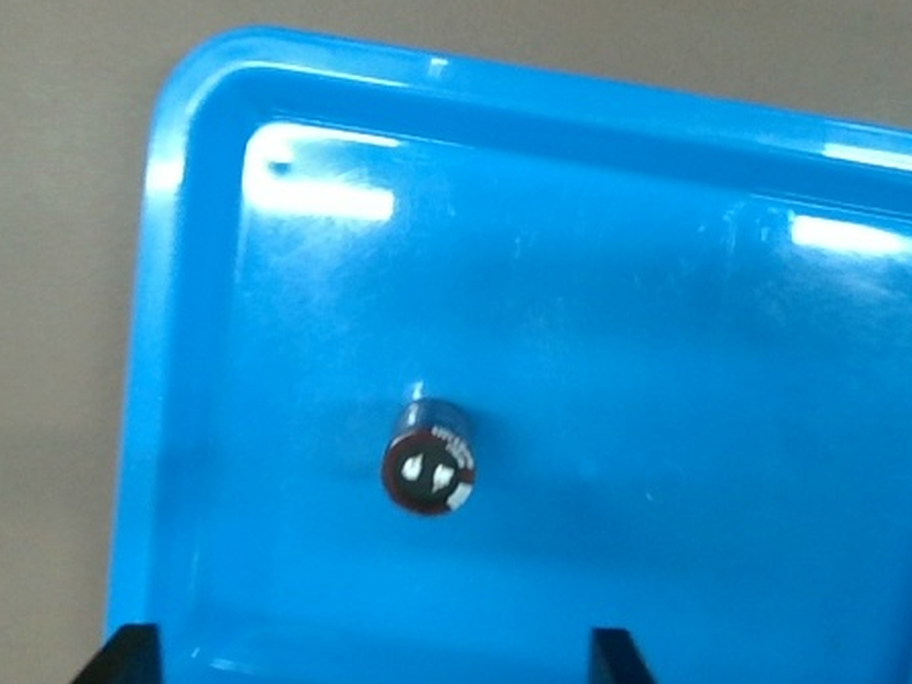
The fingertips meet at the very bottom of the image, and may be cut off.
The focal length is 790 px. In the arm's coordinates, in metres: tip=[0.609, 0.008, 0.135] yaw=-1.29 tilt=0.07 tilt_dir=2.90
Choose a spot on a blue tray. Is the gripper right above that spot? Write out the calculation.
Blue tray: pixel (750, 349)
Where the gripper would land: (409, 487)
Offset right in the image ~ 0.127 m
Offset up in the image ~ 0.052 m
Image right, in the arm's axes = (cos(yaw), sin(yaw)) = (cos(-1.29), sin(-1.29)) = (0.277, -0.961)
Image up, in the arm's axes = (-sin(yaw), cos(yaw)) = (0.961, 0.277)
Move = offset right * image right + offset up * image up = 0.127 * (0.277, -0.961) + 0.052 * (0.961, 0.277) = (0.085, -0.108) m
Goal = tip + move = (0.609, 0.008) + (0.085, -0.108) = (0.694, -0.100) m
Distance to move = sqrt(0.085**2 + (-0.108)**2) = 0.137 m
Lined up (within 0.02 m)? 0.137 >= 0.02, so no
